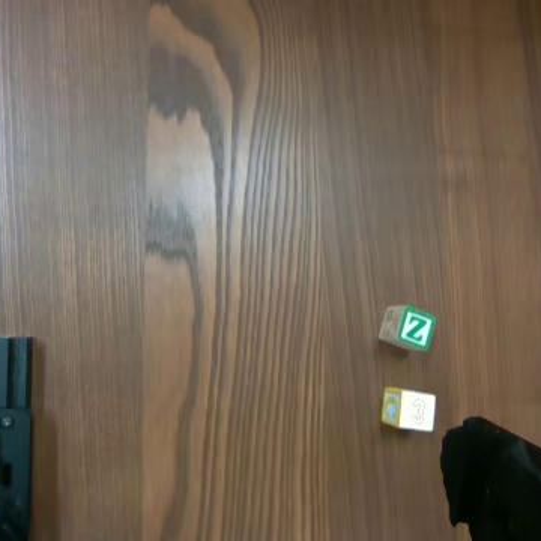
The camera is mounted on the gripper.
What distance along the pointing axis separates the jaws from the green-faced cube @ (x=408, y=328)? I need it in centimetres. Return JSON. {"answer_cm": 26.7}
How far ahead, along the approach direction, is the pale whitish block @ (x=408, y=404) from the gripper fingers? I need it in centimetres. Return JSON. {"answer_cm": 23.4}
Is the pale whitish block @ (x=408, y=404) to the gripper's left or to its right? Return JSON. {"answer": "right"}
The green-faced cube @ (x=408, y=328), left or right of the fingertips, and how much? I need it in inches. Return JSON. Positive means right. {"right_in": 5.9}
